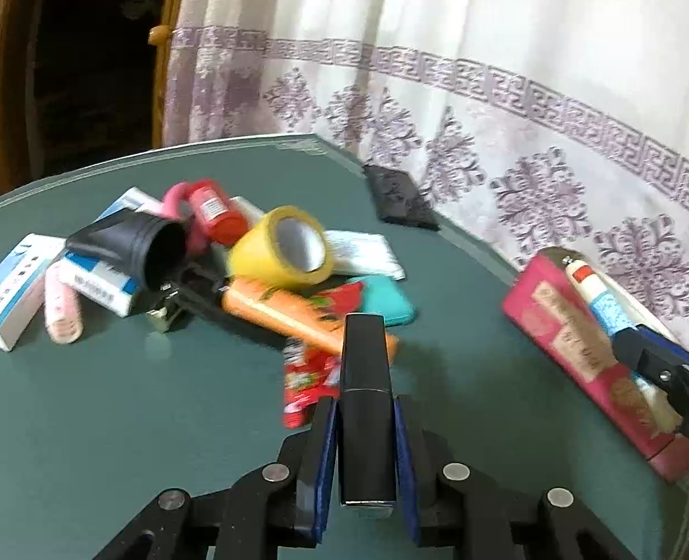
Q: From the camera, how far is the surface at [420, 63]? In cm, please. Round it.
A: roughly 42 cm
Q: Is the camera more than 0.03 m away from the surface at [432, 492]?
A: yes
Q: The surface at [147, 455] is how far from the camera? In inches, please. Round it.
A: roughly 6 in
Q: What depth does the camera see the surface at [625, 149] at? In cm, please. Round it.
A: roughly 27 cm
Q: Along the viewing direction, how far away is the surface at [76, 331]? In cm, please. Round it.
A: roughly 18 cm
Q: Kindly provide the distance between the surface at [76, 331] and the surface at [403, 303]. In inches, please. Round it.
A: roughly 10 in
